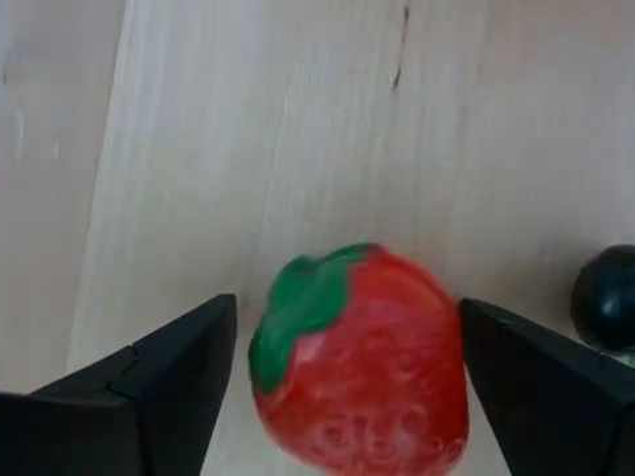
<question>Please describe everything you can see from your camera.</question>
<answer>A shiny red toy strawberry with a green top sits between two dark gripper fingers at the bottom of the view. Beneath it is a pale, wood-like surface with a dark mark near the top. A glossy, dark rounded object is partly visible at the right edge.</answer>
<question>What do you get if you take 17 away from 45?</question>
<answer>Twenty-eight</answer>
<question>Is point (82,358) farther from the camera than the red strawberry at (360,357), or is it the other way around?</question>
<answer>Point (82,358).</answer>
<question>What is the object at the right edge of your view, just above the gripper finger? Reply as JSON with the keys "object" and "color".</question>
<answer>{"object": "glossy rounded object, partly cut off", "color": "very dark, nearly black"}</answer>
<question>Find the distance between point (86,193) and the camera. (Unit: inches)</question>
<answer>4.3 in.</answer>
